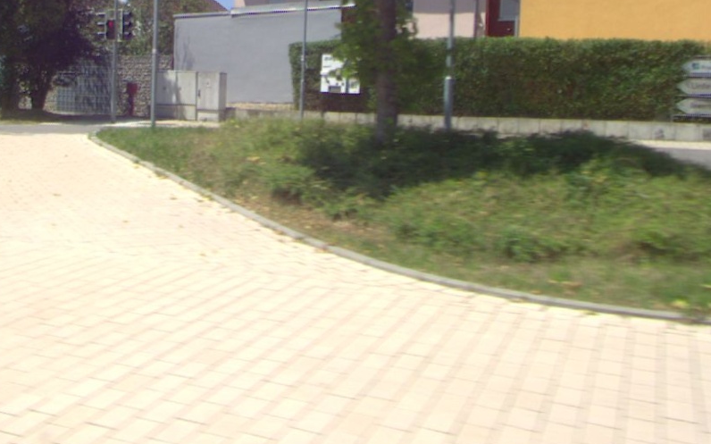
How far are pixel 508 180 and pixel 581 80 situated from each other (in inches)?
582

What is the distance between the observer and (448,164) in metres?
10.1

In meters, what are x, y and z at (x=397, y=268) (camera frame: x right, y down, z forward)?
(0.30, 0.34, 7.13)

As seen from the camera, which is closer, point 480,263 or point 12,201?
point 480,263

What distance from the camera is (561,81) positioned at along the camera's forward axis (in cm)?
2277

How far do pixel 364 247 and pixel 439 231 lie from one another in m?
0.64

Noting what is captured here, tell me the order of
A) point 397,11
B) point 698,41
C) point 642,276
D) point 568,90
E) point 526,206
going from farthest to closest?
point 698,41, point 568,90, point 397,11, point 526,206, point 642,276

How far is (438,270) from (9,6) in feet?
70.2

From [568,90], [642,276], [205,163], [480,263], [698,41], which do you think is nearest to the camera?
[642,276]

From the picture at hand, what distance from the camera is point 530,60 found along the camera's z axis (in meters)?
22.8

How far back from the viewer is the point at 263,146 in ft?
37.3

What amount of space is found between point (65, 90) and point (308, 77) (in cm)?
1097

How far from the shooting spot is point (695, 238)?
759 cm

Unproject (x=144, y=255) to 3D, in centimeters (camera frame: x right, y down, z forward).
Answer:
(-177, 29, 725)

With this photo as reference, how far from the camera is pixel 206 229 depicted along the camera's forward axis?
8.55m

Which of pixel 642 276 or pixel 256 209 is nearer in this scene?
pixel 642 276

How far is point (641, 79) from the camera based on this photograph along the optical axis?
22.3 meters

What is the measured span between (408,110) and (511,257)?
379 centimetres

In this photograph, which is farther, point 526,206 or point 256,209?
point 256,209

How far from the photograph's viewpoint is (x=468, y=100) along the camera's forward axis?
77.3 feet

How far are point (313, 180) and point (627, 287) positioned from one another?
412 centimetres

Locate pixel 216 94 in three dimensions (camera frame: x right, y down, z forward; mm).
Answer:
(-4080, -3578, 25505)

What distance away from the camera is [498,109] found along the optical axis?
77.0 feet
